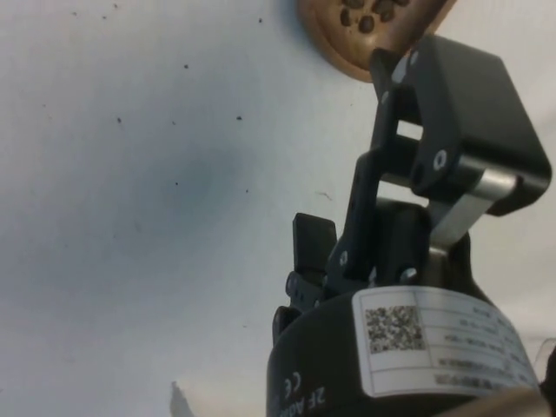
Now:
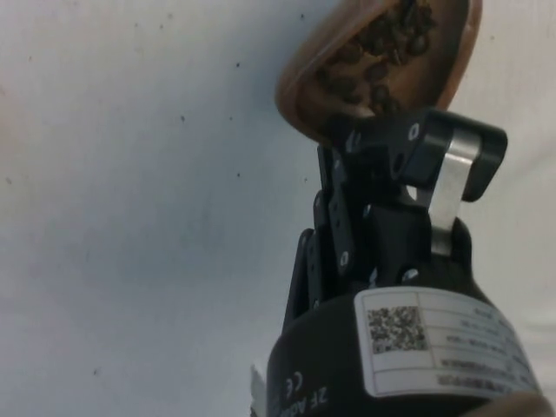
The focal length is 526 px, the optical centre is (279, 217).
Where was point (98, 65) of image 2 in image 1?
[26, 57]
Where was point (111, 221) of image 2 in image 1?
[26, 230]
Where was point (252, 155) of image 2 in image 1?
[193, 164]
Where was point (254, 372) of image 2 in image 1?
[176, 388]
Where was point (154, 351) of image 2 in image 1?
[64, 369]
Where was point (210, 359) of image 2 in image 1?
[128, 375]
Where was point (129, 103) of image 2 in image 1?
[58, 102]
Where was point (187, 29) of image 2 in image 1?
[133, 25]
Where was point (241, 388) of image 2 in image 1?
[159, 403]
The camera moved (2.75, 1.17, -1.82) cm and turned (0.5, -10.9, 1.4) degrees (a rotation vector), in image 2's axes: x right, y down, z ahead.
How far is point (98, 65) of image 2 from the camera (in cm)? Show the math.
Match in image 1: (26, 57)
Lens distortion: small
Without the rotation = (26, 57) rotated by (-0.5, 10.9, -1.4) degrees = (137, 77)
Disparity in x = 137 − 98 = 39 px
Pixels from centre = 137 − 279 = -142 px
Depth = (focal length × move right − pixels from centre × move ahead) ÷ disparity = (526 × 2.75 − (-142) × (-1.82)) ÷ 39 = (1446.5 − 258.44) ÷ 39 = 1188.06 ÷ 39 = 30.5 cm
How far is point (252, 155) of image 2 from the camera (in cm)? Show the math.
Match in image 1: (193, 164)
Lens distortion: small
Without the rotation = (193, 164) rotated by (-0.5, 10.9, -1.4) degrees = (293, 170)
Disparity in x = 293 − 252 = 41 px
Pixels from centre = 293 − 279 = 14 px
Depth = (focal length × move right − pixels from centre × move ahead) ÷ disparity = (526 × 2.75 − 14 × (-1.82)) ÷ 41 = (1446.5 − (-25.48)) ÷ 41 = 1471.98 ÷ 41 = 35.9 cm
